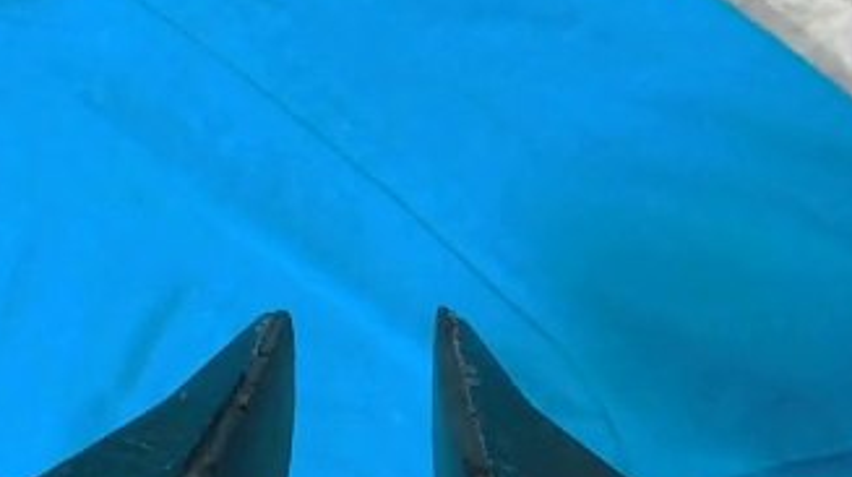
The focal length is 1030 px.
To be level with the cloth at (x=66, y=63), the gripper must still advance 80 mm.
Relative to my fingers, the cloth at (x=66, y=63) is on my left.
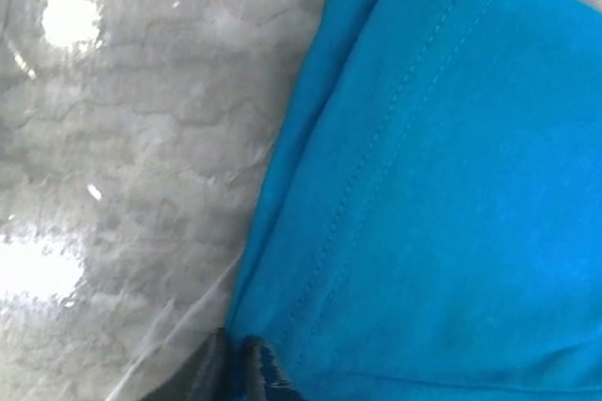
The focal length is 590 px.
To be level with the cloth at (x=502, y=200), the gripper must still advance 31 mm.
Relative to my fingers, the cloth at (x=502, y=200) is on my right.
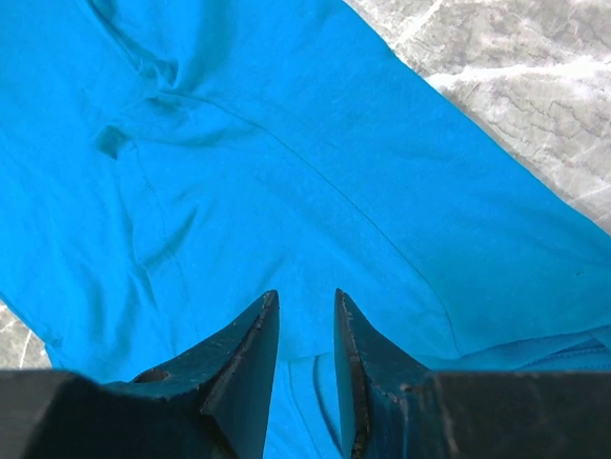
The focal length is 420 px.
To be level with the cloth at (x=239, y=159), the gripper must still advance 105 mm.
Relative to my fingers, the cloth at (x=239, y=159) is on my left.
